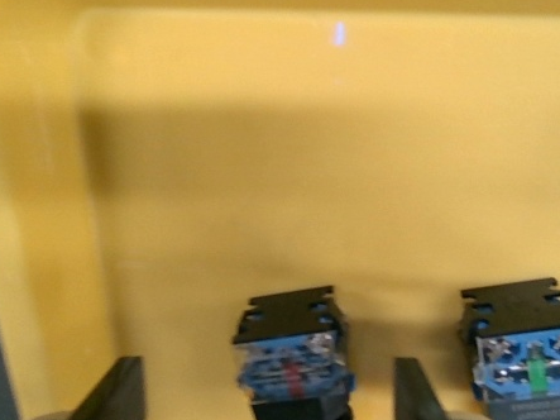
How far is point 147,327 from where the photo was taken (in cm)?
19.4

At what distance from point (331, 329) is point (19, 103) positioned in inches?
4.57

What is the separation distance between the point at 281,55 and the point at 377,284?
3.36 inches

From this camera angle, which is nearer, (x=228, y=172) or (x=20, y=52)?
(x=20, y=52)

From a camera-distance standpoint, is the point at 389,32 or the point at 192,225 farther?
the point at 192,225

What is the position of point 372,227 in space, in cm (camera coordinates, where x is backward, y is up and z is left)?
(-16.7, -0.6, -3.2)

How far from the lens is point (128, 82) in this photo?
0.520ft

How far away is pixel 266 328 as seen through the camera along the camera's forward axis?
162 millimetres

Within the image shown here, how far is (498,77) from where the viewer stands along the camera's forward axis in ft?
0.474

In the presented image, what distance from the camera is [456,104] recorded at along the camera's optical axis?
149 millimetres

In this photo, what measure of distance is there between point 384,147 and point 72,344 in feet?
0.429

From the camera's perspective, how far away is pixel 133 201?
0.174 meters

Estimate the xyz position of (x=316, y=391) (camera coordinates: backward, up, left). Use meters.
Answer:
(-0.156, -0.058, -0.012)

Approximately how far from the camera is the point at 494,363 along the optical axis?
150 mm

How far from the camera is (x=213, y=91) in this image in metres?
0.157

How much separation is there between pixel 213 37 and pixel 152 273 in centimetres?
8.8

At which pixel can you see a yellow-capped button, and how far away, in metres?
(296, 375), 0.156 metres
